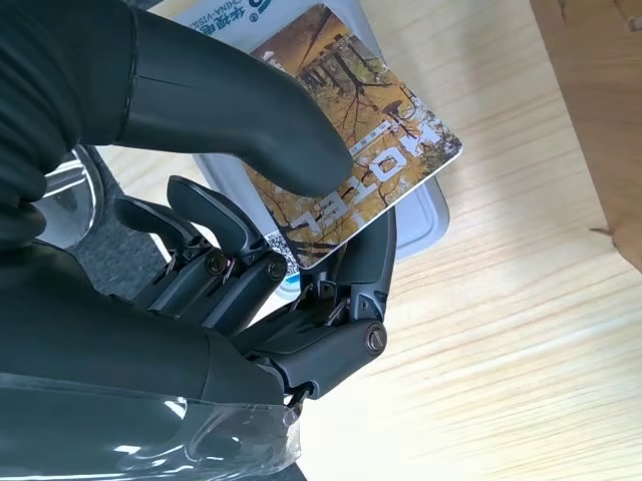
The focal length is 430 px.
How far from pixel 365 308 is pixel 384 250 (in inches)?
0.78

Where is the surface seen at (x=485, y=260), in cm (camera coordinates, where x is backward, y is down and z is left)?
(-22.0, 1.0, -8.6)

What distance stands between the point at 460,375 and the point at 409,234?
9.3cm

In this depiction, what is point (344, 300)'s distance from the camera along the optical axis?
0.458 feet

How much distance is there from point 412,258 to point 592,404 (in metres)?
0.135

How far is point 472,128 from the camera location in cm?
20.3

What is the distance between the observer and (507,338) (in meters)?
0.231

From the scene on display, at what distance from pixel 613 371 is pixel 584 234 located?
0.082 meters

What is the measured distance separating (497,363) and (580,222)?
0.088 metres

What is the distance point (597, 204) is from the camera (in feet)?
0.672

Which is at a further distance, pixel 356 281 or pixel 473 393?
pixel 473 393

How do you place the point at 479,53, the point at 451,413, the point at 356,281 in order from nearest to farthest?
1. the point at 356,281
2. the point at 479,53
3. the point at 451,413

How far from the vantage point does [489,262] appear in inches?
8.67

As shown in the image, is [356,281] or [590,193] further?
[590,193]

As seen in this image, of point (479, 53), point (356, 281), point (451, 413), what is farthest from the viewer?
point (451, 413)

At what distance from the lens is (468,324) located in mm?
232

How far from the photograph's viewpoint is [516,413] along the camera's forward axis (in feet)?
0.796

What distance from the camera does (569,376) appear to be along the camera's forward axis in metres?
0.232

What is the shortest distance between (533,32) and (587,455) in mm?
236

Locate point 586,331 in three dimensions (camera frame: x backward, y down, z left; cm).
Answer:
(-22.3, 4.9, -14.3)

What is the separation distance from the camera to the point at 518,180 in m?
0.207

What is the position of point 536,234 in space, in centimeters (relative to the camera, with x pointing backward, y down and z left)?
(-21.3, -0.3, -10.9)

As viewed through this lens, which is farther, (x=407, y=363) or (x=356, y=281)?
(x=407, y=363)
